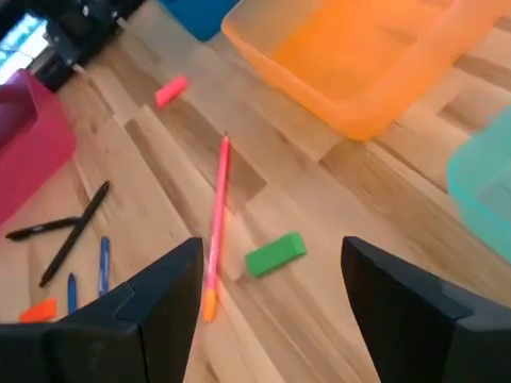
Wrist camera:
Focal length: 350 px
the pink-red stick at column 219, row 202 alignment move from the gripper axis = left: 35 mm; down: 72 mm
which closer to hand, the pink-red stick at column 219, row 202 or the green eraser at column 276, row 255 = green eraser
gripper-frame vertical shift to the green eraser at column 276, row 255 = down: 92 mm
